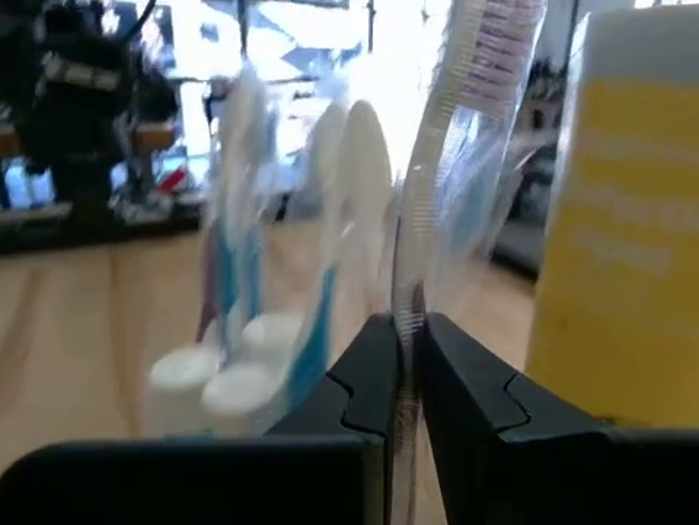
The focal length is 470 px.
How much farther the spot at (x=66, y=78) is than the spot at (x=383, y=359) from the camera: 29 centimeters.
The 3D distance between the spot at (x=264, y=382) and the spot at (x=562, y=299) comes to 14 centimeters.
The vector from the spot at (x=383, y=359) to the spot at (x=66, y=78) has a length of 39 centimeters.
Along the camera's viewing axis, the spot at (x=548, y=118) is 339 centimeters out.
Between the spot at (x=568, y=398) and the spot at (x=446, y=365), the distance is 17 centimeters.
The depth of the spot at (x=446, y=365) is 8 centimeters.
